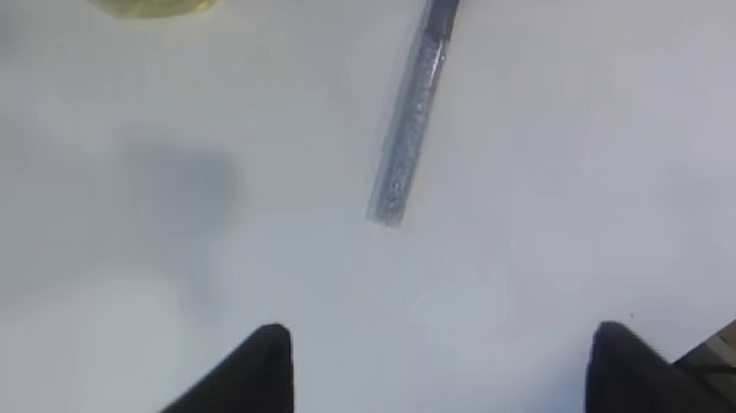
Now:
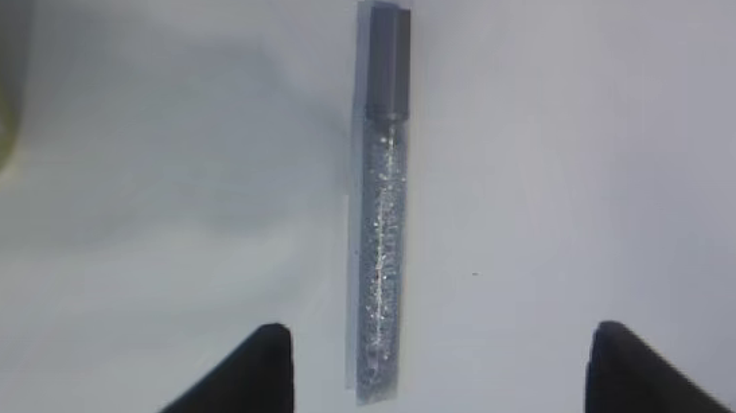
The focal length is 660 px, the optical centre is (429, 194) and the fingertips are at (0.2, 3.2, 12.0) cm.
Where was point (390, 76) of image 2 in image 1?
[446, 10]
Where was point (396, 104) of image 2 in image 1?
[446, 27]
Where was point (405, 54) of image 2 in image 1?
[456, 2]
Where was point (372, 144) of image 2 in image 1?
[426, 47]
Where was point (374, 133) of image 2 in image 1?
[429, 41]
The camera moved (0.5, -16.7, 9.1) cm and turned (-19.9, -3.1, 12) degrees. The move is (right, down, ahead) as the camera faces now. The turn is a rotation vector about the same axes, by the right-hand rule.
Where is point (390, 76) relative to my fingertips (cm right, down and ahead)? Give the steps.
Same point in image 1: (446, 10)
Lens distortion: small
Without the rotation = (446, 10) rotated by (19.9, 3.1, -12) degrees = (415, -279)
Disparity in y = -279 - 76 = -355 px
Pixels from centre = -279 - 194 = -473 px
Depth = (focal length · move down - pixels from centre · move ahead) / disparity = (660 · (-16.7) - (-473) · 9.1) / (-355) = (-11022 - (-4304.3)) / (-355) = -6717.7 / (-355) = 18.9 cm
Right of the camera = (x - centre x) · depth / focal length = (390 - 429) · 18.9 / 660 = -1.1 cm
Down from the camera = (y - centre y) · depth / focal length = (76 - 194) · 18.9 / 660 = -3.4 cm
Offset = (right, down, depth) - fingertips = (-1.1, -3.4, 18.9) - (0.2, 3.2, 12.0) = (-1.3, -6.6, 6.9) cm
Between the fingers? no
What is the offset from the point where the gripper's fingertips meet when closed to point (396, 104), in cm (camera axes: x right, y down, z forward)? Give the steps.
Same point in image 1: (446, 27)
Lens distortion: small
Without the rotation = (446, 27) rotated by (19.9, 3.1, -12) degrees = (420, -256)
Disparity in y = -256 - 104 = -360 px
Pixels from centre = -256 - 194 = -450 px
Depth = (focal length · move down - pixels from centre · move ahead) / disparity = (660 · (-16.7) - (-450) · 9.1) / (-360) = (-11022 - (-4095)) / (-360) = -6927 / (-360) = 19.2 cm
Right of the camera = (x - centre x) · depth / focal length = (396 - 429) · 19.2 / 660 = -1.0 cm
Down from the camera = (y - centre y) · depth / focal length = (104 - 194) · 19.2 / 660 = -2.6 cm
Offset = (right, down, depth) - fingertips = (-1.0, -2.6, 19.2) - (0.2, 3.2, 12.0) = (-1.2, -5.8, 7.2) cm
Between the fingers? no
